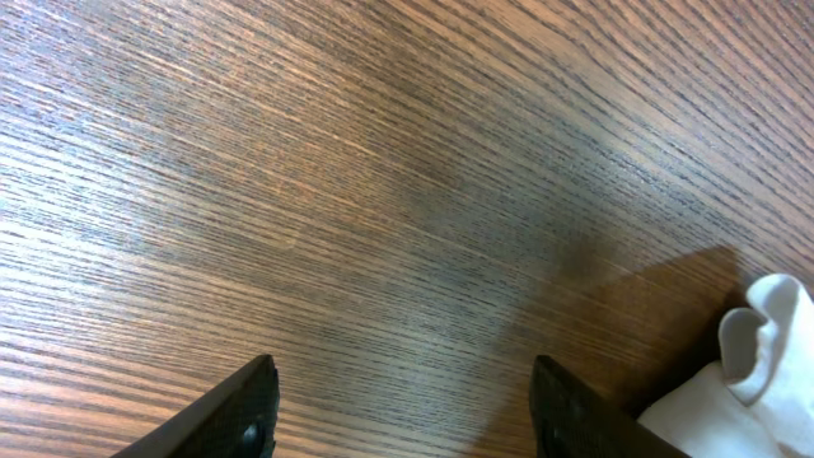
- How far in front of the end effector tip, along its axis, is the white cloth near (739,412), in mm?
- About 40 mm, forward only.
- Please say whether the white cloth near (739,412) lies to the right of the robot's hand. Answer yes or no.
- yes
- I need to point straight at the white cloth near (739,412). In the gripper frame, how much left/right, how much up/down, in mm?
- Move 128 mm right and 60 mm down.
